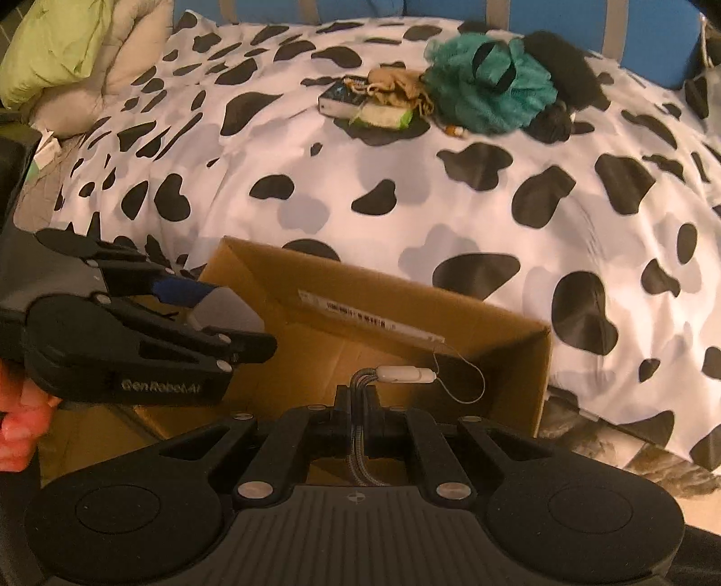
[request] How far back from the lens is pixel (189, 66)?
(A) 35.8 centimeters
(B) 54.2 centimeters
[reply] B
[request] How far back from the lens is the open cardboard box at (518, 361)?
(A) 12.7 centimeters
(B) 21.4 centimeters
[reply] B
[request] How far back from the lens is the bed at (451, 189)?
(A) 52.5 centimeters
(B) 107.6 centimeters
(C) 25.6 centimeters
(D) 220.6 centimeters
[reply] C
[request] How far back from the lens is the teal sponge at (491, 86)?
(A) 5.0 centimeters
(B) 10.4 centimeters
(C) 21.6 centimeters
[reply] C
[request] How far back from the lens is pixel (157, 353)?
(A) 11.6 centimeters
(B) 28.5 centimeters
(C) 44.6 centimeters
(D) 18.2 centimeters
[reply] A
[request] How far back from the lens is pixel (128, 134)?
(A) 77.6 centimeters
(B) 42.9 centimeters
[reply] B
